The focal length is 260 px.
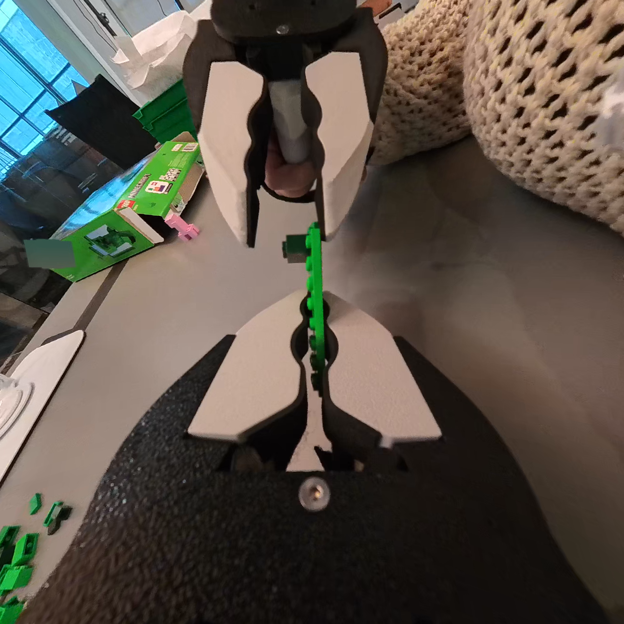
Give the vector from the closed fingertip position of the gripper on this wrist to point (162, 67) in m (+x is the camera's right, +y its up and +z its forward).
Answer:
(-0.274, 0.440, 0.336)

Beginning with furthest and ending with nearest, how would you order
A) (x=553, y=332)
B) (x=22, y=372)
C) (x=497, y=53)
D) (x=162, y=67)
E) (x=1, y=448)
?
(x=162, y=67) → (x=22, y=372) → (x=1, y=448) → (x=553, y=332) → (x=497, y=53)

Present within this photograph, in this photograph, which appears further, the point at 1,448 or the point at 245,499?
the point at 1,448

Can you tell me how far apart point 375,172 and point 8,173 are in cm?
480.0

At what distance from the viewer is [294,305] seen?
11.2cm

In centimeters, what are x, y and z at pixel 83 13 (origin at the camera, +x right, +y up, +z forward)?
(-244.2, 318.9, 280.0)

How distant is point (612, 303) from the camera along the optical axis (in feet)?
0.401

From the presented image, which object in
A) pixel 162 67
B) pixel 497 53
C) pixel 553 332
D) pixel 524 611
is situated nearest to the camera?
pixel 524 611

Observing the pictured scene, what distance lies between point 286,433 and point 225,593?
0.034m

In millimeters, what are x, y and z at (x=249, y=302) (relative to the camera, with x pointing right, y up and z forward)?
(-59, 9, 247)

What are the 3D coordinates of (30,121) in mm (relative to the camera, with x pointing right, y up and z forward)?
(-4043, 2739, 3763)

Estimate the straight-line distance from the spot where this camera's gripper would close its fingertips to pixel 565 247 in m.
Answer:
0.143

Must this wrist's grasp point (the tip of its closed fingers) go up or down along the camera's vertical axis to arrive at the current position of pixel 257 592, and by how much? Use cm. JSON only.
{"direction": "down", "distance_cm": 5.0}

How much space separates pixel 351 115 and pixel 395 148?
0.141 m

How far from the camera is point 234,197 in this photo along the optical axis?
10.7 cm

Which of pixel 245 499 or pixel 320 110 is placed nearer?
pixel 245 499

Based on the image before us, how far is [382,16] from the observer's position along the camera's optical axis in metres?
0.574

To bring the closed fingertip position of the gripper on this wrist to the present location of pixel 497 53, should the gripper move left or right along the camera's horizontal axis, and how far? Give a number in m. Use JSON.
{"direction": "right", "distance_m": 0.072}

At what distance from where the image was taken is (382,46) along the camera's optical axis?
0.123 meters

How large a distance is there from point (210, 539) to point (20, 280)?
10.855ft

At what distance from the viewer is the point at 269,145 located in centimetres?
17.0

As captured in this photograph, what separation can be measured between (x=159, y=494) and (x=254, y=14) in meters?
0.196

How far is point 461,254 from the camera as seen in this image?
0.172 meters

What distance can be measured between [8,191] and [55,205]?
50.5cm

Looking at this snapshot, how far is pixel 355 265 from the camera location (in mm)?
212

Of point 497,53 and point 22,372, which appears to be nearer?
point 497,53

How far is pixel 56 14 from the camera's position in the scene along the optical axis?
2.742m
